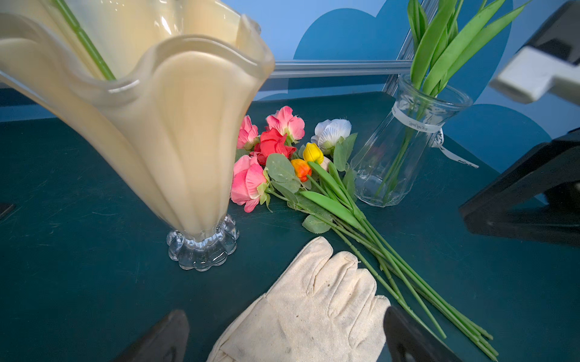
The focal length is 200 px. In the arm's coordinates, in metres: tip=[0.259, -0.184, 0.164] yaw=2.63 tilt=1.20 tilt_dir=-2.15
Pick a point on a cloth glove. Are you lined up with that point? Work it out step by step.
Cloth glove: pixel (315, 319)
Spot straight below the gripper: (263, 349)
Error right in the picture ≈ 0.057 m
Error up in the picture ≈ 0.026 m
Picture right, in the arm's axes = (cos(yaw), sin(yaw)) = (cos(2.63), sin(2.63)) = (-0.872, 0.490)
Picture up, in the arm's axes = (-sin(yaw), cos(yaw)) = (-0.490, -0.872)
Move = error right · picture right + error up · picture up = 0.057 · (-0.872, 0.490) + 0.026 · (-0.490, -0.872) = (-0.062, 0.005) m
Target = tip + move = (0.259, -0.184) + (-0.062, 0.005) = (0.197, -0.179) m
Length of the move = √((-0.062)² + 0.005²) = 0.062 m
Lined up (within 0.02 m)? 0.062 ≥ 0.02, so no
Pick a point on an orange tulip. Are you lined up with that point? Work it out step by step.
Orange tulip: pixel (303, 170)
Spot straight below the gripper: (263, 349)
Error right in the picture ≈ 0.048 m
Error up in the picture ≈ 0.223 m
Picture right, in the arm's axes = (cos(yaw), sin(yaw)) = (cos(2.63), sin(2.63)) = (-0.872, 0.490)
Picture up, in the arm's axes = (-sin(yaw), cos(yaw)) = (-0.490, -0.872)
Move = error right · picture right + error up · picture up = 0.048 · (-0.872, 0.490) + 0.223 · (-0.490, -0.872) = (-0.151, -0.171) m
Target = tip + move = (0.259, -0.184) + (-0.151, -0.171) = (0.108, -0.355) m
Length of the move = √((-0.151)² + (-0.171)²) = 0.228 m
Lined up (within 0.02 m)? 0.228 ≥ 0.02, so no
